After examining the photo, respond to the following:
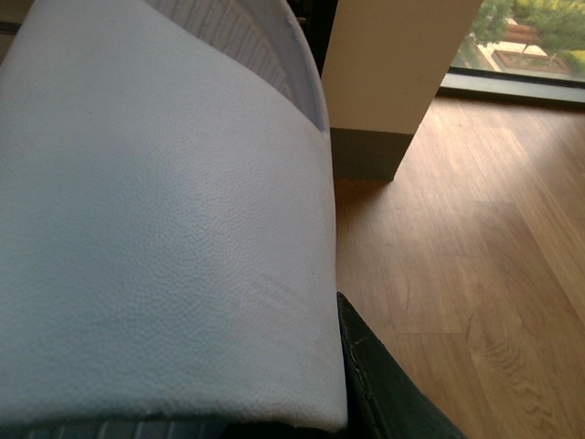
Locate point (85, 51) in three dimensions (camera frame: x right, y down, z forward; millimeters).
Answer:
(-39, -32, 68)

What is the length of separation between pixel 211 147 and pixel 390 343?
0.549 metres

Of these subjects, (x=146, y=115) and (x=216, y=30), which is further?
(x=216, y=30)

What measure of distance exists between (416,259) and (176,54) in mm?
646

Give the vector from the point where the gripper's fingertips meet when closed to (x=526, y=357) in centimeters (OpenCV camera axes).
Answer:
(36.0, 18.7, 46.7)

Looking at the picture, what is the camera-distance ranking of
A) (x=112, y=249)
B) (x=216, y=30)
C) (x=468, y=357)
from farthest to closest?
1. (x=468, y=357)
2. (x=216, y=30)
3. (x=112, y=249)

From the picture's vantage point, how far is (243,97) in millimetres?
72

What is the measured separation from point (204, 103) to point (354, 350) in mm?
55

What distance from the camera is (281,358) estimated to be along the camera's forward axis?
0.209 ft

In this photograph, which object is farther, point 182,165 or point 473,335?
point 473,335

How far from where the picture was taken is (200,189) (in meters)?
0.060

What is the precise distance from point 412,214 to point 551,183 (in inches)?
16.46

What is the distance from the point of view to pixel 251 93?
74 millimetres

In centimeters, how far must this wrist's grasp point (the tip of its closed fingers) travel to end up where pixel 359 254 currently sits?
55.8

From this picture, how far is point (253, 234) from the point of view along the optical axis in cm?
6.3

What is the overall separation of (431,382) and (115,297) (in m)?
0.562

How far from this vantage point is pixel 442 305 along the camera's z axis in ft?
1.983

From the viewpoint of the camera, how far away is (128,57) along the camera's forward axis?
0.067 meters

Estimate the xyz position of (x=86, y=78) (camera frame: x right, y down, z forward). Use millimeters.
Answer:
(-37, -26, 65)

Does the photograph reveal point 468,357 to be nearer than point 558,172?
Yes

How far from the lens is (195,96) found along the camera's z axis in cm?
6.6

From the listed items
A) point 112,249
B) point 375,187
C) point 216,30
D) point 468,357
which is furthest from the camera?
point 375,187

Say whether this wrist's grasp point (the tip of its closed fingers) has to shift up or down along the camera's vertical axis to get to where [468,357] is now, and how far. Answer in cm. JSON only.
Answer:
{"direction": "down", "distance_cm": 18.2}

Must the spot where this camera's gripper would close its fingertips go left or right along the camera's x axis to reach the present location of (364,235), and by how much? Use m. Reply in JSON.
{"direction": "right", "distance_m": 0.125}

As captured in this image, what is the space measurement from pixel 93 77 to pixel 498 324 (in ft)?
2.235

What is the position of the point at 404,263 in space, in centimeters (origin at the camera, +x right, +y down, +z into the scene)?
(19.9, 7.1, 64.8)

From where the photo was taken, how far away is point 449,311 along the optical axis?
0.600 meters
